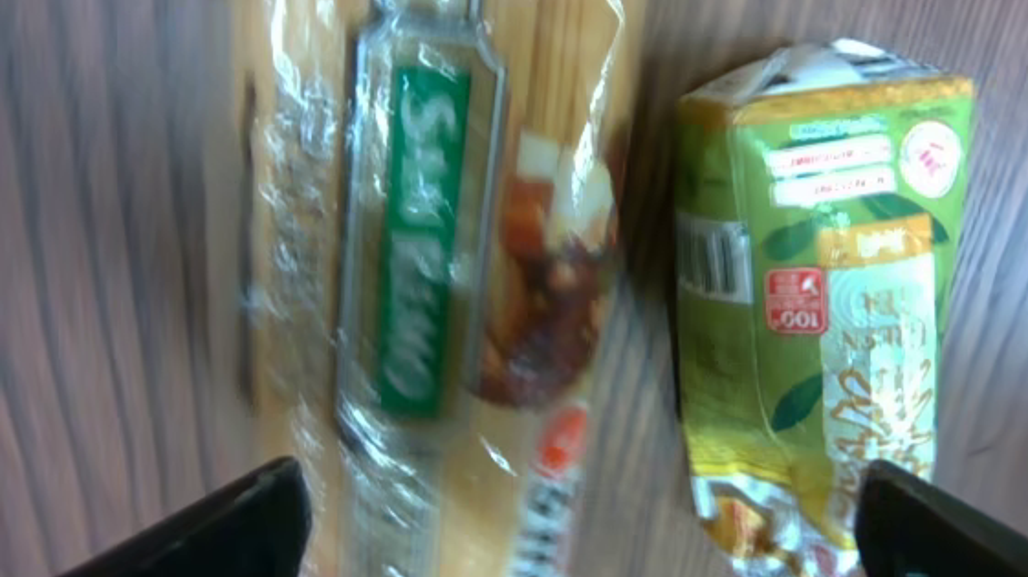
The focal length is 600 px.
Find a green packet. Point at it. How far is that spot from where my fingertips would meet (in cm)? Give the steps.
Where the fingertips would meet: pixel (579, 494), depth ≈ 9.5 cm
Green packet: pixel (825, 147), depth ≈ 11.8 cm
Ahead = object depth - fingertip depth = 11.8 - 9.5 = 2.3 cm
Right of the fingertips ≈ 4.9 cm
Down from the fingertips ≈ -6.0 cm
Distance = √(ahead² + right² + down²) = √(2.3² + 4.9² + (-6.0)²) = 8.1 cm
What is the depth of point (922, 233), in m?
0.12
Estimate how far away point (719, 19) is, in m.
0.15
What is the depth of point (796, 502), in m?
0.15
